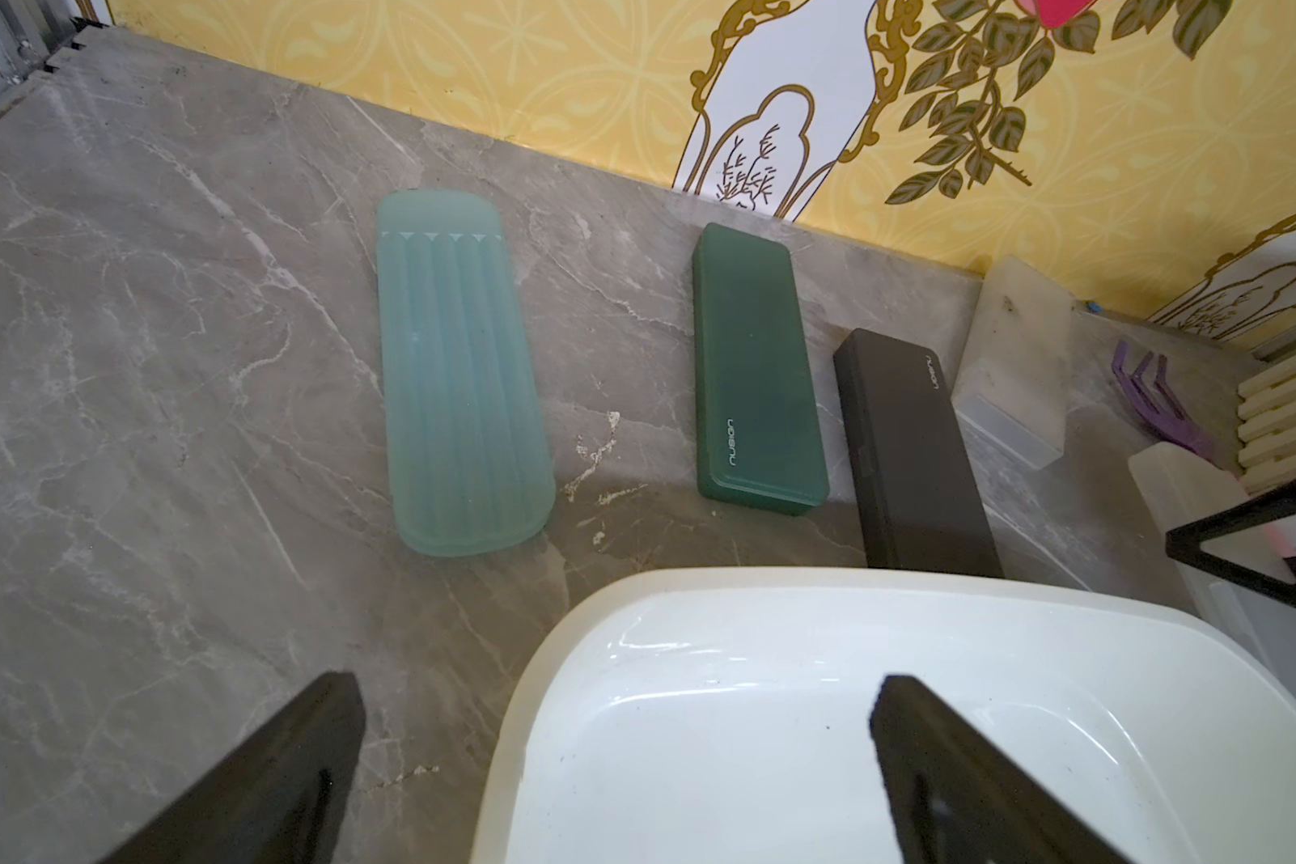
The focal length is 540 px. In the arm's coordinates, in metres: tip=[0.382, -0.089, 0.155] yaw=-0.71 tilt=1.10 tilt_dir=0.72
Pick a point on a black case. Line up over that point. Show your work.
Black case: pixel (919, 498)
Spot straight below the gripper: (543, 742)
Error right in the picture ≈ 0.221 m
Error up in the picture ≈ 0.122 m
Picture right, in the arm's axes = (cos(yaw), sin(yaw)) = (cos(-0.71), sin(-0.71)) = (0.758, -0.652)
Picture up, in the arm's axes = (-sin(yaw), cos(yaw)) = (0.652, 0.758)
Move = error right * picture right + error up * picture up = 0.221 * (0.758, -0.652) + 0.122 * (0.652, 0.758) = (0.247, -0.052) m
New position = tip + move = (0.382, -0.089) + (0.247, -0.052) = (0.629, -0.141) m
Distance to move = sqrt(0.247^2 + (-0.052)^2) = 0.252 m
Lined up before moving (within 0.02 m)? 0.252 >= 0.02, so no
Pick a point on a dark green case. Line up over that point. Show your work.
Dark green case: pixel (757, 421)
Spot straight below the gripper: (543, 742)
Error right in the picture ≈ 0.123 m
Error up in the picture ≈ 0.156 m
Picture right, in the arm's axes = (cos(yaw), sin(yaw)) = (cos(-0.71), sin(-0.71)) = (0.758, -0.652)
Picture up, in the arm's axes = (-sin(yaw), cos(yaw)) = (0.652, 0.758)
Move = error right * picture right + error up * picture up = 0.123 * (0.758, -0.652) + 0.156 * (0.652, 0.758) = (0.195, 0.038) m
New position = tip + move = (0.382, -0.089) + (0.195, 0.038) = (0.577, -0.051) m
Distance to move = sqrt(0.195^2 + 0.038^2) = 0.199 m
Lined up before moving (within 0.02 m)? 0.199 >= 0.02, so no
